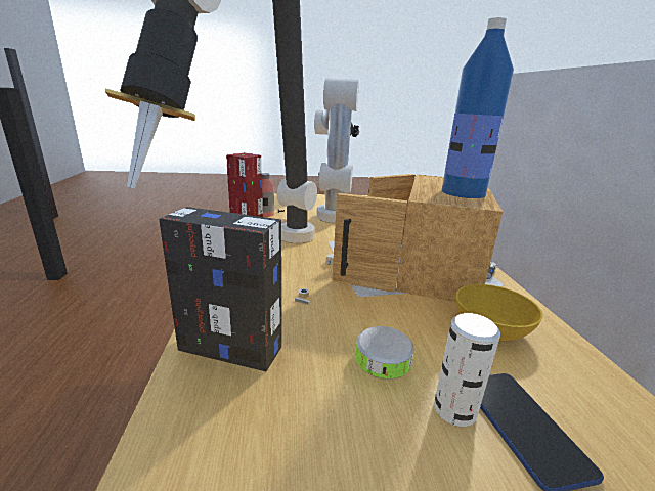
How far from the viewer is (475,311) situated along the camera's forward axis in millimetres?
662

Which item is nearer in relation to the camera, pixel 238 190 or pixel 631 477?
pixel 631 477

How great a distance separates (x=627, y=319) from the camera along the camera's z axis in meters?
0.840

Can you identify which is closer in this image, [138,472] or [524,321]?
[138,472]

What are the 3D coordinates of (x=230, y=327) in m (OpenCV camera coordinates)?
(-0.134, 0.114, 0.494)

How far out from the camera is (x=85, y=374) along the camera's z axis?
146.2cm

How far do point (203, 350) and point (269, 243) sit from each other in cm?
20.6

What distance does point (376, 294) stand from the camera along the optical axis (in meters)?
0.722

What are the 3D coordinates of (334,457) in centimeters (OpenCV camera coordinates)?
(0.7, 23.4, 39.1)

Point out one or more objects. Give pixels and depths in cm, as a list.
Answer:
- phone (536, 438): 41.6 cm
- box (225, 284): 46.9 cm
- bottle (479, 115): 64.5 cm
- bowl (500, 309): 65.9 cm

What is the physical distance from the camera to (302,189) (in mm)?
901

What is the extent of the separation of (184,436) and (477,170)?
640mm

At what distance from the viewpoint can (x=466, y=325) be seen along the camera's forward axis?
0.403 m

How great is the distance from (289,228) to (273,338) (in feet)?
1.563

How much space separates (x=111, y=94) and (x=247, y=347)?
40.0 centimetres

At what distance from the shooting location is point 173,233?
18.16 inches

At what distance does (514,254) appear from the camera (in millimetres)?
1262

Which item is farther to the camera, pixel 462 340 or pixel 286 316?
pixel 286 316
